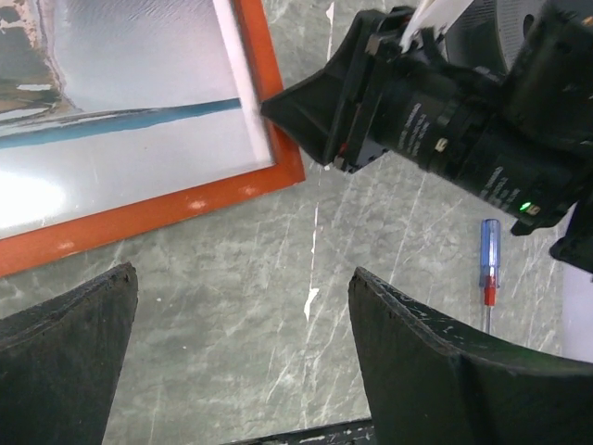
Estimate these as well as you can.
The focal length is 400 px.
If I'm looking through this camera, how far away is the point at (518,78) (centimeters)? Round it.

The distance from the camera to the point at (518,78) is 19 centimeters.

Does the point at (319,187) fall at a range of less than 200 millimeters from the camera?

nope

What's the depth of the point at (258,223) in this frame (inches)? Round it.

Seen from the camera, the point at (258,223) lies at a depth of 14 inches.

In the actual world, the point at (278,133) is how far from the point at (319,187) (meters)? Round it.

The actual distance between the point at (278,133) and the point at (319,187) is close to 0.08 meters.

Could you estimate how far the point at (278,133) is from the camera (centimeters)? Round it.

Looking through the camera, the point at (278,133) is about 35 centimeters away.

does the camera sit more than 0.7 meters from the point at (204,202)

nope

